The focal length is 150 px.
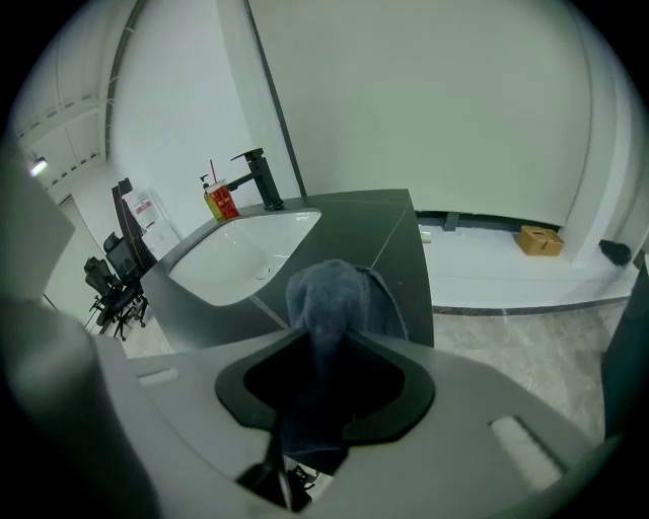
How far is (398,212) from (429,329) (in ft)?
0.681

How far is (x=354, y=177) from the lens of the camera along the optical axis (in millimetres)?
633

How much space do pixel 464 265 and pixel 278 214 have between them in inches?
27.65

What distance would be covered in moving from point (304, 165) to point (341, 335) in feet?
2.528

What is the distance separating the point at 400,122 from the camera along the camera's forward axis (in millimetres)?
416

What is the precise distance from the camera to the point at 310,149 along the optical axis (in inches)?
23.88

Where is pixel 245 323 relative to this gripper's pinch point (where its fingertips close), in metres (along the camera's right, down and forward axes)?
(-0.081, 0.020, 0.036)

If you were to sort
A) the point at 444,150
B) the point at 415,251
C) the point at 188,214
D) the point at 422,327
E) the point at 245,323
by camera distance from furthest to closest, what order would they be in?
the point at 188,214 → the point at 444,150 → the point at 415,251 → the point at 245,323 → the point at 422,327

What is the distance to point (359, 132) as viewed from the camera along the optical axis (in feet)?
1.616

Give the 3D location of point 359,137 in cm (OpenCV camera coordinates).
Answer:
(12.5, -46.9, 50.7)

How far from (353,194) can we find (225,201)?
0.448 m

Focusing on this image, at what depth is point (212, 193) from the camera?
434 mm

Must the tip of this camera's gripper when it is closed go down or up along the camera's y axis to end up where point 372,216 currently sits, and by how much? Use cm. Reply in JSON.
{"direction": "up", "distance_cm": 12.3}

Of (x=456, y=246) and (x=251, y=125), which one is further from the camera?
(x=456, y=246)

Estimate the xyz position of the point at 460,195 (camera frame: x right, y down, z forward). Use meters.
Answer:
(0.557, -0.253, 0.490)

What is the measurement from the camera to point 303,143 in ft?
1.953

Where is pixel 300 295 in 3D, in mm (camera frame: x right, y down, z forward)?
(-21, 31, 114)

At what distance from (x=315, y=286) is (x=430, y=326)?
104 millimetres

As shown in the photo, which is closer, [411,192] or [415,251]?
[415,251]

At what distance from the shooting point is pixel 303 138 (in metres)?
0.579

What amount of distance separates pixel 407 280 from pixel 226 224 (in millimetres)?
573

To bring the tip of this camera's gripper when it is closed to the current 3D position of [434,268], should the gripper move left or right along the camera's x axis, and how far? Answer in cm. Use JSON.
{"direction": "right", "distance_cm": 41.9}

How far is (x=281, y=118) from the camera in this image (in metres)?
0.542

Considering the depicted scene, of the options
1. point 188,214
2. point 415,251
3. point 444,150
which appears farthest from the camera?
point 188,214

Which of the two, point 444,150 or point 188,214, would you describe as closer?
point 444,150

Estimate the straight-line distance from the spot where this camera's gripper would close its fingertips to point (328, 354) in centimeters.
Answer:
2.1

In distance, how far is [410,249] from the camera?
0.574ft
